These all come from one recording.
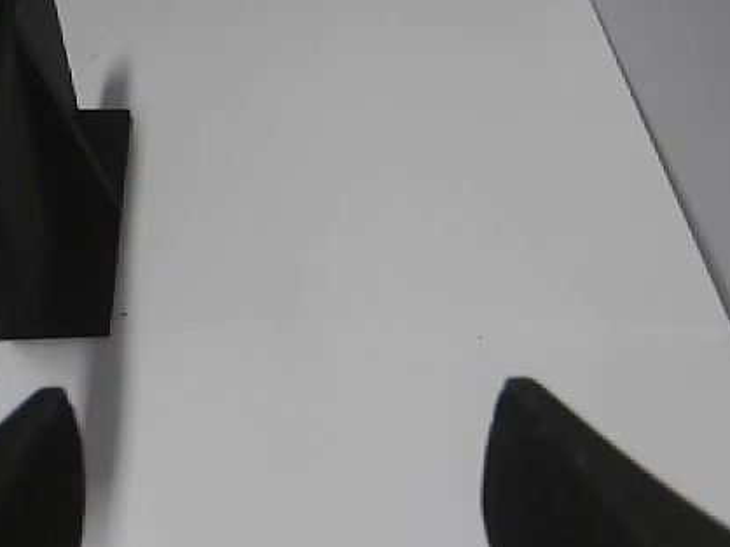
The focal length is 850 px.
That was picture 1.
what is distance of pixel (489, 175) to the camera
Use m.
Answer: 0.482 meters
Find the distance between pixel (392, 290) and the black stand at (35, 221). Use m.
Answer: 0.172 meters
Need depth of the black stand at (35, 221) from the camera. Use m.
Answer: 0.376 meters
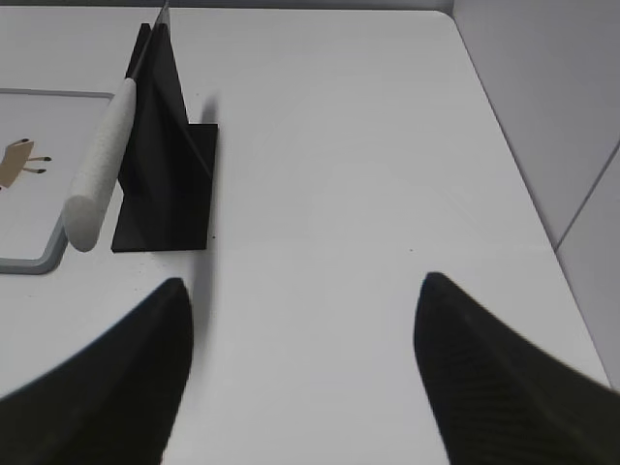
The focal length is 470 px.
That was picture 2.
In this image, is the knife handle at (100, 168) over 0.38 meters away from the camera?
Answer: Nope
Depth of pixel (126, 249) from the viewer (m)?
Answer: 0.396 meters
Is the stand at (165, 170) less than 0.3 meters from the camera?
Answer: Nope
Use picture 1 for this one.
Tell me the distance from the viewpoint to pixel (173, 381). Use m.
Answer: 0.383 meters
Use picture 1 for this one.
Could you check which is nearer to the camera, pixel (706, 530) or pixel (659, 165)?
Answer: Pixel (706, 530)
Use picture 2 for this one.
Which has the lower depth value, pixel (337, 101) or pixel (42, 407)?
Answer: Pixel (42, 407)
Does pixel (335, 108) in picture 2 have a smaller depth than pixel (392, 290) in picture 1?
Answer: Nope
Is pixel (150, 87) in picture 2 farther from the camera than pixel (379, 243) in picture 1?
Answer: Nope
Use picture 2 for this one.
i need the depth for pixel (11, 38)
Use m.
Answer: 0.571 meters
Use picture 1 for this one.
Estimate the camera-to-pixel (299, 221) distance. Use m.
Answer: 0.449 meters
